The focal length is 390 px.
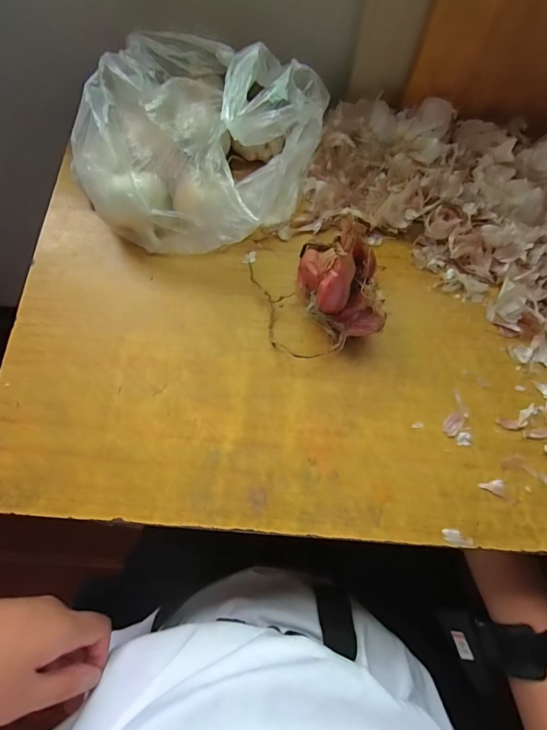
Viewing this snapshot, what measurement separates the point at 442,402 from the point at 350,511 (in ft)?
0.360

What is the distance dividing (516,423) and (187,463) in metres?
0.250

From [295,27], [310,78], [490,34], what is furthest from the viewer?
[295,27]

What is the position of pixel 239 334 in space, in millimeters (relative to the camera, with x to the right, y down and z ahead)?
(-27, -25, 317)

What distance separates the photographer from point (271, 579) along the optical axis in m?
0.376

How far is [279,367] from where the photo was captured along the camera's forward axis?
0.309m

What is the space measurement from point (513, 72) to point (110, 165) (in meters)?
0.343

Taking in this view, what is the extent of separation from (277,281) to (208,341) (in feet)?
0.262

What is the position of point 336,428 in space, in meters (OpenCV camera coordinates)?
(0.048, 0.048, 0.295)

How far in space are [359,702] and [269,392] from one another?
0.221m

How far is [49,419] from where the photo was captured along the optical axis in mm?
296

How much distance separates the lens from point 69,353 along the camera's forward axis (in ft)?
1.014

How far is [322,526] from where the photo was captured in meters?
0.275

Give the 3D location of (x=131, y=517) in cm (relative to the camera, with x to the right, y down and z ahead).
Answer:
(-10.1, 10.8, 27.6)

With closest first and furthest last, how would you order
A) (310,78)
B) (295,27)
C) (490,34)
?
1. (310,78)
2. (490,34)
3. (295,27)

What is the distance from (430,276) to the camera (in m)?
0.334

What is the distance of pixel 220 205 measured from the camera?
0.965 feet

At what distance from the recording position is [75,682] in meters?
0.295

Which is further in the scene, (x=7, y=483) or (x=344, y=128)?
(x=344, y=128)

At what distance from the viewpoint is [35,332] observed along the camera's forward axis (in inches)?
12.45

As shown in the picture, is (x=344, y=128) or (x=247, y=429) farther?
(x=344, y=128)

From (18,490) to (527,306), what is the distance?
1.373 ft
